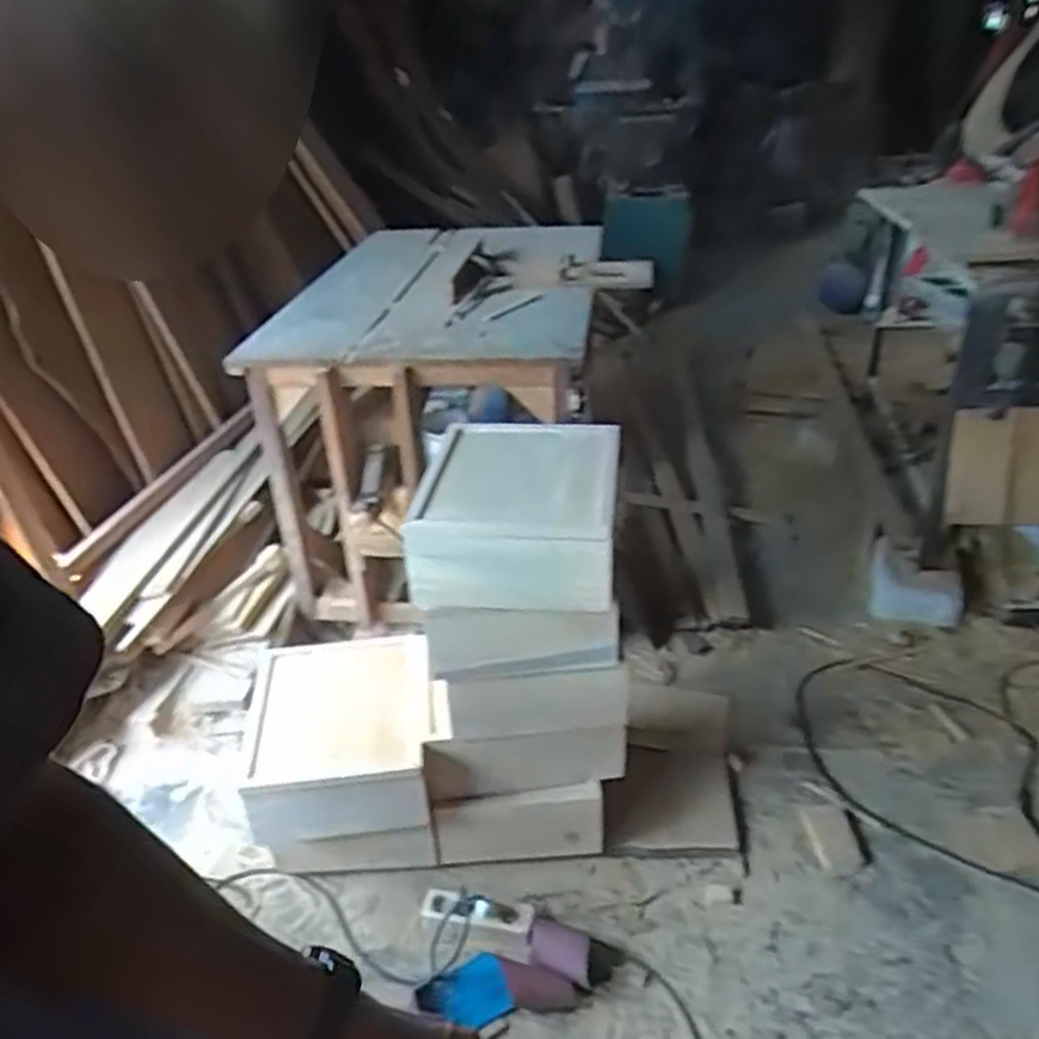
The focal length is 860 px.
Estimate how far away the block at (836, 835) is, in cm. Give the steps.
Edges: (818, 804), (848, 876)
Real size ≈ 14.9 cm
Size in pixels = √((848 − 818)² + (876 − 804)²) = 78 px
Distance from the camera = focal length × real size ÷ size in pixels = 860 × 14.9 ÷ 78 = 164.3 cm
